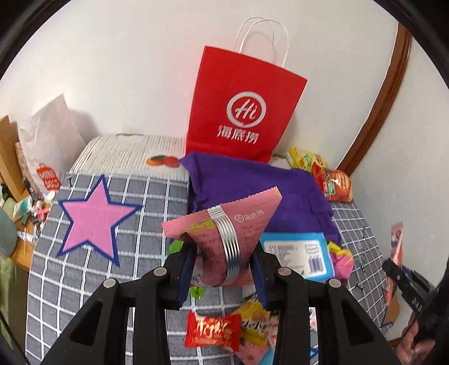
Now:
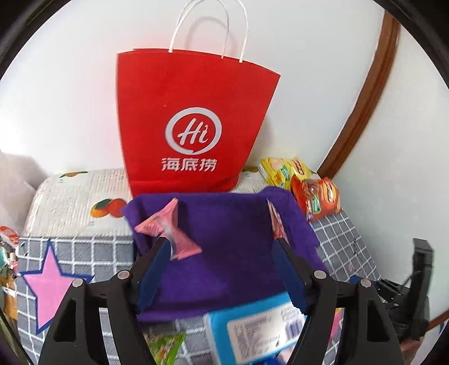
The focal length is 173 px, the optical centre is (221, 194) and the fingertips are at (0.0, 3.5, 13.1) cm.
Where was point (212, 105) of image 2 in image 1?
[261, 93]
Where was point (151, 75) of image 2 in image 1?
[225, 65]
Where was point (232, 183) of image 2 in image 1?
[266, 158]
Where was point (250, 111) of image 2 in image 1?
[285, 102]
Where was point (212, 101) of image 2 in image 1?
[261, 90]
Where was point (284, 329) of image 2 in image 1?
[308, 261]
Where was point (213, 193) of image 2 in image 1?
[253, 161]
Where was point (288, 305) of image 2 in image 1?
[310, 242]
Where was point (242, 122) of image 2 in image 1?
[280, 109]
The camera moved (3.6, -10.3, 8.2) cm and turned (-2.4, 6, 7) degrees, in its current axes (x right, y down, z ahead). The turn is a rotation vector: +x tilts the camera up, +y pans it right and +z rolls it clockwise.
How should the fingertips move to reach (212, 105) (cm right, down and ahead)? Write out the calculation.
In image 1: (261, 93)
Lens distortion: too large to triangulate
Depth by eye ≈ 21.6 cm
Right of the camera ≈ -1.3 cm
Down from the camera ≈ -12.3 cm
From the fingertips = (right, down, depth) − fingertips = (-1.3, -12.3, 21.6) − (0.0, 3.5, 13.1) = (-1.3, -15.8, 8.5) cm
Between the fingers? no
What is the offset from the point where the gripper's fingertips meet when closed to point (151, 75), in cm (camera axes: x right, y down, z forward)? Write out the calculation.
In image 1: (225, 65)
Lens distortion: too large to triangulate
Depth by eye ≈ 16.0 cm
Right of the camera ≈ -8.5 cm
Down from the camera ≈ -14.5 cm
From the fingertips = (right, down, depth) − fingertips = (-8.5, -14.5, 16.0) − (0.0, 3.5, 13.1) = (-8.5, -18.0, 2.9) cm
Between the fingers? no
